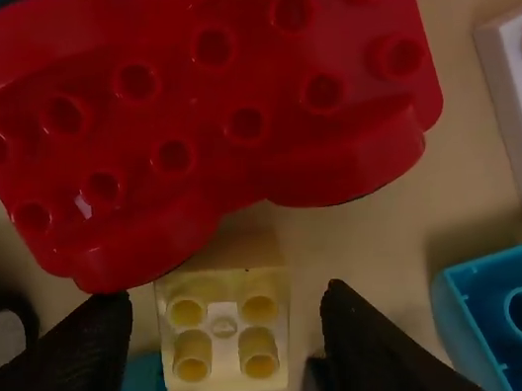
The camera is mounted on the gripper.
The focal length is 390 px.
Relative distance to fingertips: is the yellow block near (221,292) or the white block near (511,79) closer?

yellow block

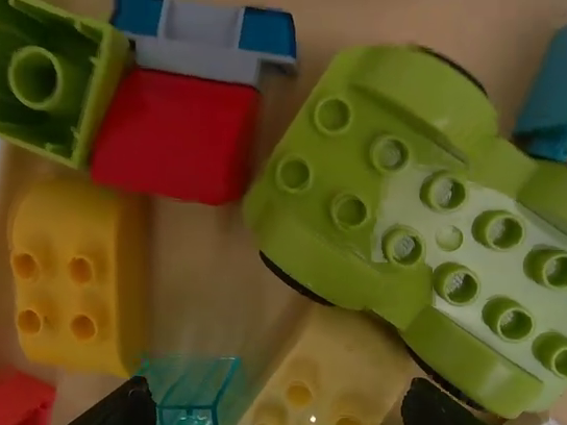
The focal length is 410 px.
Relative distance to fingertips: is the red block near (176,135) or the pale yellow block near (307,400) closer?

pale yellow block

